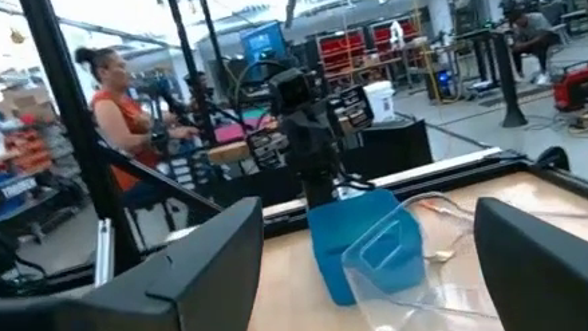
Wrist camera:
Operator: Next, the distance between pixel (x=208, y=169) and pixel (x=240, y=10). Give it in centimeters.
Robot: 285.1 centimeters
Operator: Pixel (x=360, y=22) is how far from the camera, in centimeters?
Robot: About 472.7 centimeters from the camera.
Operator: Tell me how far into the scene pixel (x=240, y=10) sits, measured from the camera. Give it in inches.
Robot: 180.1 inches from the camera.
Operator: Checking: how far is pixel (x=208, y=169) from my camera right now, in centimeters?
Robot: 225.2 centimeters, roughly.
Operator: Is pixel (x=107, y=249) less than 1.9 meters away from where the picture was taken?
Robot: yes
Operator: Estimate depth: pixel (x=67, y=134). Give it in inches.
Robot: Its depth is about 30.6 inches.
